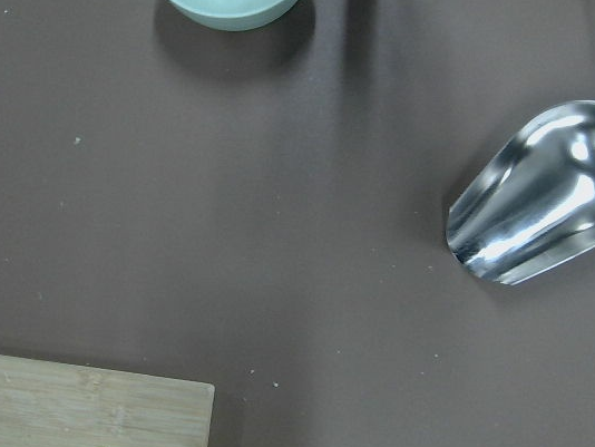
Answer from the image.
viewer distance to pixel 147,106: 419 millimeters.
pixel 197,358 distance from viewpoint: 384 millimeters.
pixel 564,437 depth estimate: 364 millimeters.
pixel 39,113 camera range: 423 millimeters.
